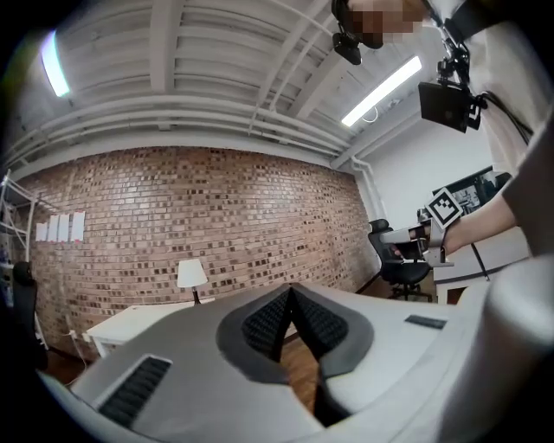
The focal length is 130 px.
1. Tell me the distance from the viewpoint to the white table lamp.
71.3 cm.
